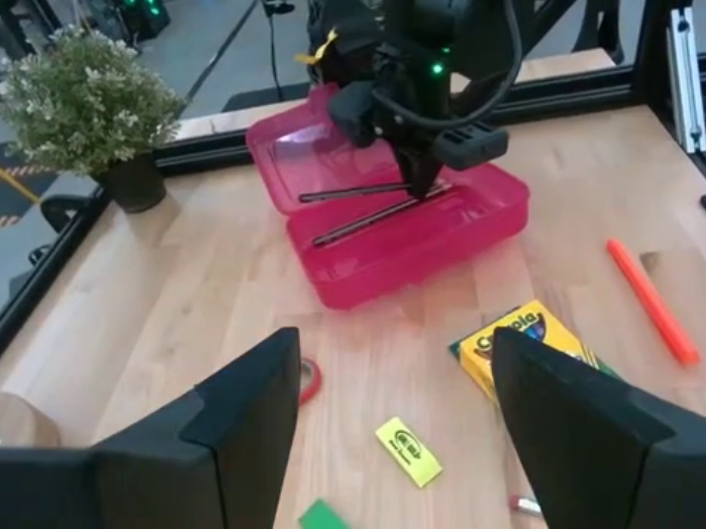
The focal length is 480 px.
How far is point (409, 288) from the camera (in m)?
0.439
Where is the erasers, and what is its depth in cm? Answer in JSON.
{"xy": [408, 449], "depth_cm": 32.5}
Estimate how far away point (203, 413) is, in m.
0.067
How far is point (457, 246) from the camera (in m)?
0.415
